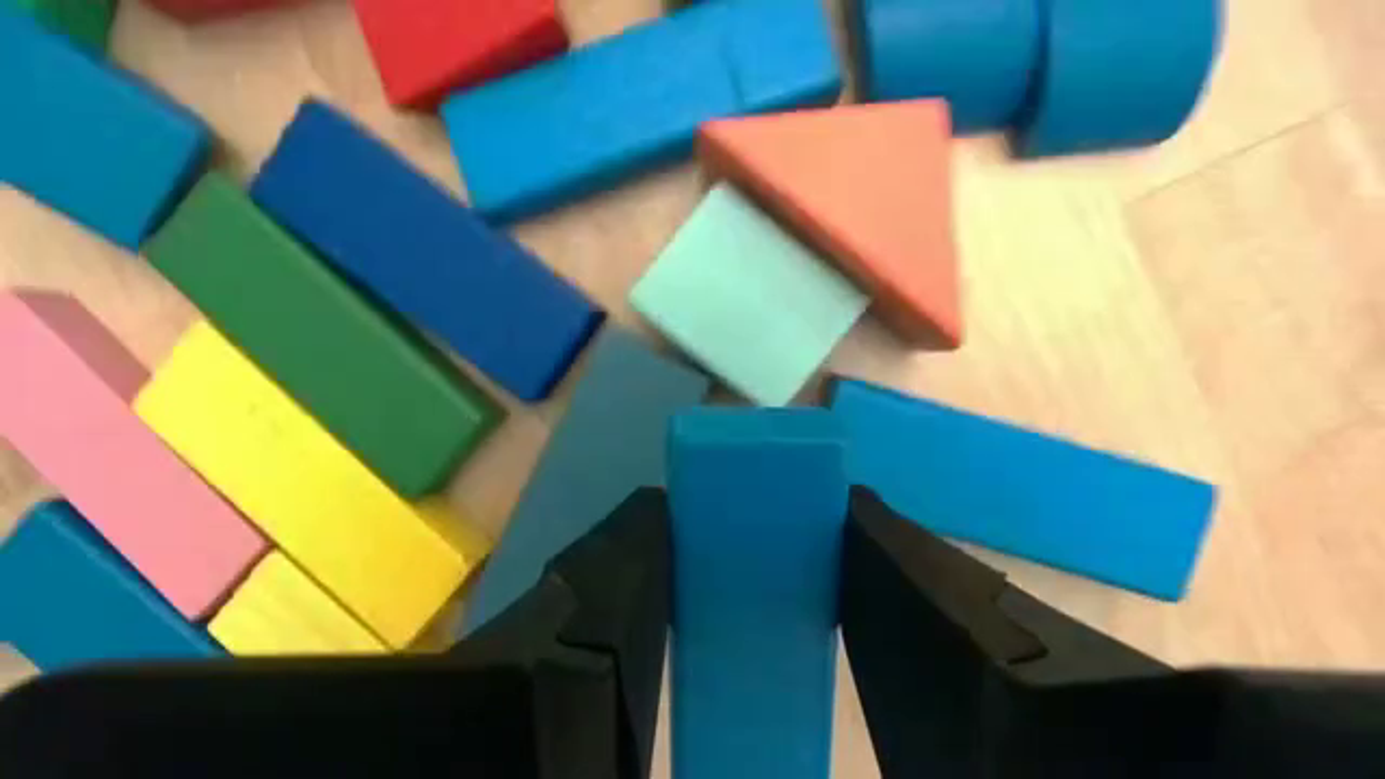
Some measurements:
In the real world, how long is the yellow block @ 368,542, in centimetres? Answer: 7.6
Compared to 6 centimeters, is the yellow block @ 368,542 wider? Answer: No.
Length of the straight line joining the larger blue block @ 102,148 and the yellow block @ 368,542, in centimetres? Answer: 9.4
